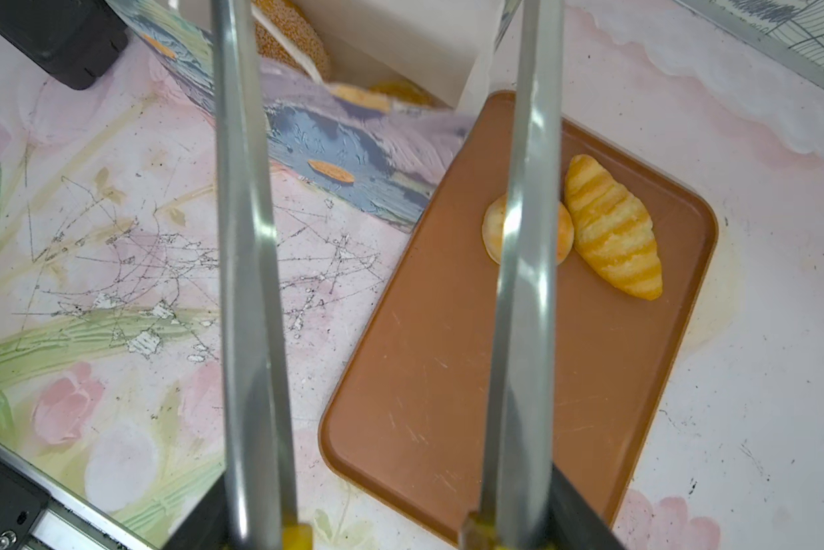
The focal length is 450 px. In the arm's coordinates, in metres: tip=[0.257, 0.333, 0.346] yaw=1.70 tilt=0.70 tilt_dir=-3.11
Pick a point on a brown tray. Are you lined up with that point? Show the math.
Brown tray: pixel (400, 435)
Where the gripper would land if it went straight down: (357, 378)
Gap right in the picture ≈ 0.040 m
Gap up in the picture ≈ -0.046 m
Picture right, in the arm's axes = (cos(yaw), sin(yaw)) = (cos(1.70), sin(1.70)) = (-0.129, 0.992)
Picture up, in the arm's axes = (-sin(yaw), cos(yaw)) = (-0.992, -0.129)
Move = gap right × picture right + gap up × picture up = 0.040 × (-0.129, 0.992) + (-0.046) × (-0.992, -0.129) = (0.040, 0.046) m
Goal = tip + move = (0.257, 0.333) + (0.040, 0.046) = (0.297, 0.379) m
Length of the move = √(0.040² + 0.046²) = 0.061 m
Lined up (within 0.02 m)? 0.061 ≥ 0.02, so no
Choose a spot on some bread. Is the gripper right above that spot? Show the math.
Bread: pixel (609, 213)
Where the gripper would land if it went straight down: (357, 378)
Gap right in the picture ≈ 0.225 m
Gap up in the picture ≈ 0.138 m
Picture right, in the arm's axes = (cos(yaw), sin(yaw)) = (cos(1.70), sin(1.70)) = (-0.129, 0.992)
Picture up, in the arm's axes = (-sin(yaw), cos(yaw)) = (-0.992, -0.129)
Move = gap right × picture right + gap up × picture up = 0.225 × (-0.129, 0.992) + 0.138 × (-0.992, -0.129) = (-0.166, 0.205) m
Goal = tip + move = (0.257, 0.333) + (-0.166, 0.205) = (0.091, 0.538) m
Length of the move = √((-0.166)² + 0.205²) = 0.264 m
Lined up (within 0.02 m)? 0.264 ≥ 0.02, so no
